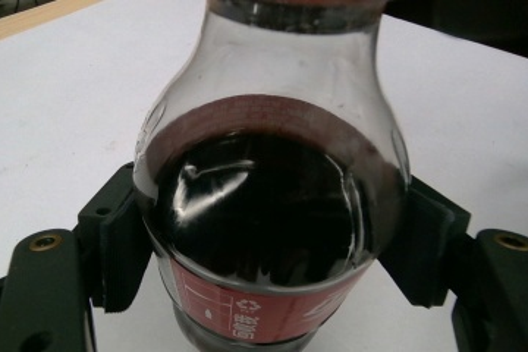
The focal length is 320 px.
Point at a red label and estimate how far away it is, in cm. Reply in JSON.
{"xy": [254, 319], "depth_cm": 7.9}
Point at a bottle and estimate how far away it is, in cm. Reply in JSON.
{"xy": [272, 172], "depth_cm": 6.8}
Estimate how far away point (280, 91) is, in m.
0.067
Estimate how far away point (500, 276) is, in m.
0.059
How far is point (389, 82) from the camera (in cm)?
32.1
